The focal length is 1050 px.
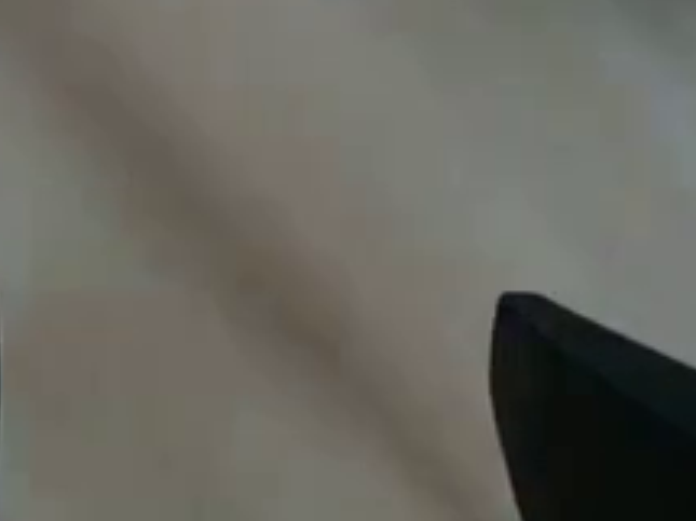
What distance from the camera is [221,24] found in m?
0.264

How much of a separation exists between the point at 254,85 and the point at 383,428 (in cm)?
9.0

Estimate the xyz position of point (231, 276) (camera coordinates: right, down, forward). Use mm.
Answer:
(-29, 4, 263)

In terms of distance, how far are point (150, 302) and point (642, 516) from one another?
18.6 cm

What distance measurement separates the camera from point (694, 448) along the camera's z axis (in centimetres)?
7.9

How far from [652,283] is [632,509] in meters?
0.203

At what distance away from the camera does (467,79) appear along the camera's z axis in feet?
0.905

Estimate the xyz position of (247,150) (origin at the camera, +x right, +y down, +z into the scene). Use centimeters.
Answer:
(-2.6, -2.8, 26.4)

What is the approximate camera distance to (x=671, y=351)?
28.4 centimetres

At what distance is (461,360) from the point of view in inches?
10.76

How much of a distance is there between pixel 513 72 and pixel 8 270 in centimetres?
13.7

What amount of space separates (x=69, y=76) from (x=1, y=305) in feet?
0.196

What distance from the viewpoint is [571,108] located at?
0.281 meters

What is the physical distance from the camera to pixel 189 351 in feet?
0.853

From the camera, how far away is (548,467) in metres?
0.100

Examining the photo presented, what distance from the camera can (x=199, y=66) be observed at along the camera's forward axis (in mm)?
262

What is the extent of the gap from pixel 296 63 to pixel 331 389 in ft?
0.268

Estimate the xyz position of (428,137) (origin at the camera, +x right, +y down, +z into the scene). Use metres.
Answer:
(0.019, -0.031, 0.273)
